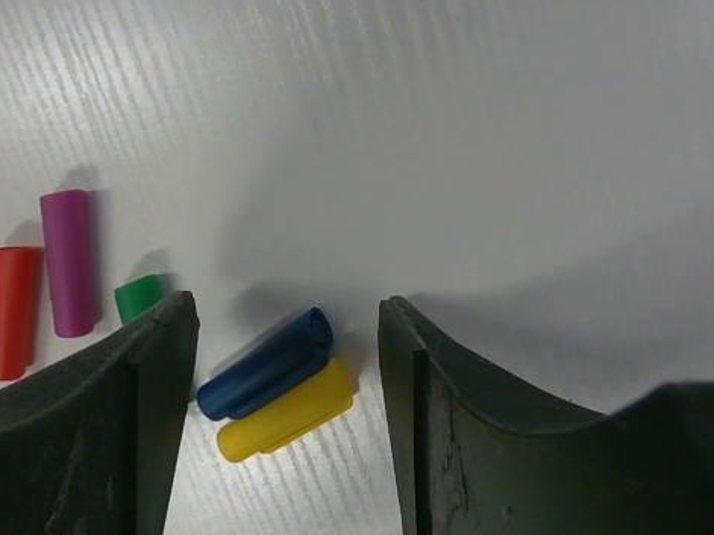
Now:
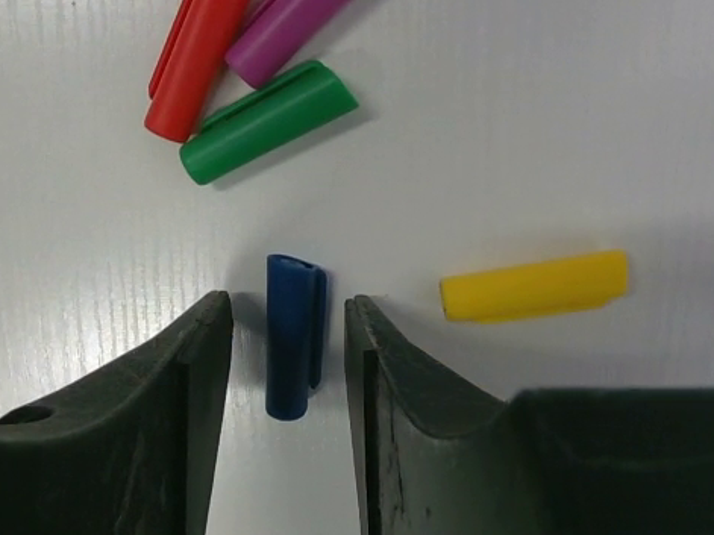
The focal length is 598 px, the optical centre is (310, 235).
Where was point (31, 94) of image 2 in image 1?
out of view
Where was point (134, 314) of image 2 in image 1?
hidden
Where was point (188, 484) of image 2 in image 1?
on the gripper
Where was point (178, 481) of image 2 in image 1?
on the gripper
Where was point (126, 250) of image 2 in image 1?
hidden
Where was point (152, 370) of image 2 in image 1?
on the gripper
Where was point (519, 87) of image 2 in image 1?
[221, 260]
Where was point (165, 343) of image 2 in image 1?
on the gripper
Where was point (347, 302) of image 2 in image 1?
on the gripper
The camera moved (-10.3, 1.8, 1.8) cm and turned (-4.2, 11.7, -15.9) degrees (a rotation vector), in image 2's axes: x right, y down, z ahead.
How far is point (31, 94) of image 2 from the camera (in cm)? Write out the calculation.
Match in image 1: out of view, so can't triangulate
Depth ≈ 14.4 cm
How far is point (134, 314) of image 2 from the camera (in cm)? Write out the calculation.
Match in image 1: hidden, so can't triangulate
Depth ≈ 15.5 cm
